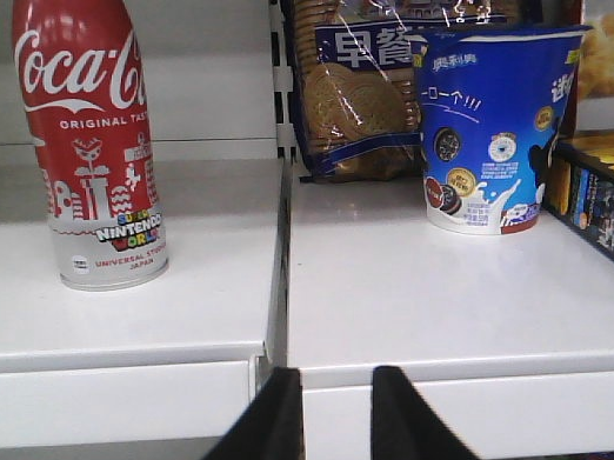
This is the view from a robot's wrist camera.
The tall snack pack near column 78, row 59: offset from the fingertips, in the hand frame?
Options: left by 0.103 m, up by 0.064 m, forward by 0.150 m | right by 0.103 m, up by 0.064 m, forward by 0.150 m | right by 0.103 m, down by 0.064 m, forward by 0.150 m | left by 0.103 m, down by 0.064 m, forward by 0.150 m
left by 0.103 m, up by 0.064 m, forward by 0.150 m
